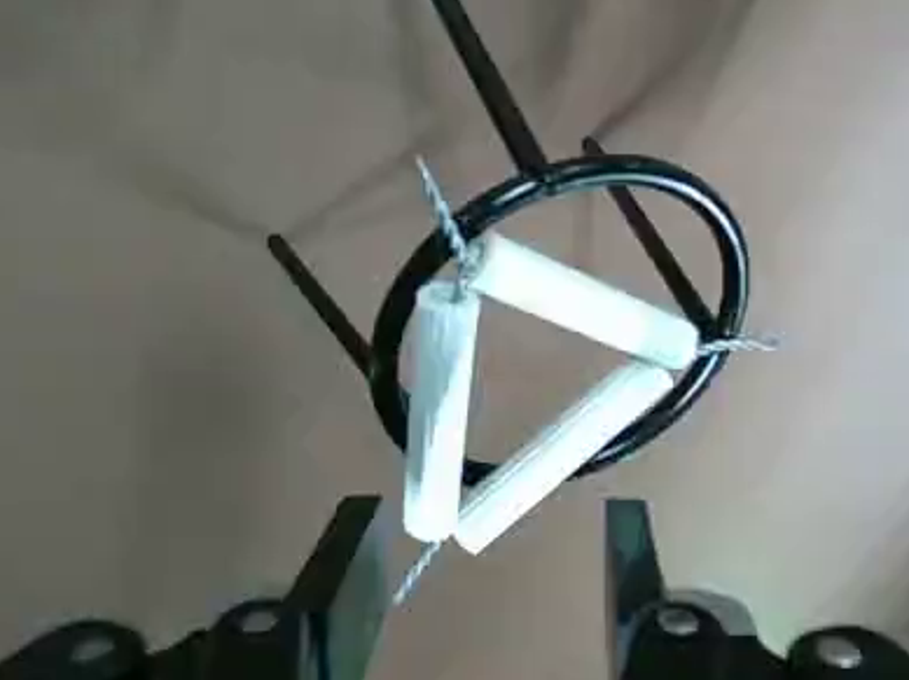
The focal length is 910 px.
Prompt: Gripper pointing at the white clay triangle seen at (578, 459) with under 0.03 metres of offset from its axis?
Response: yep

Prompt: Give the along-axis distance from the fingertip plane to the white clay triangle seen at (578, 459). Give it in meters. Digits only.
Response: 0.030

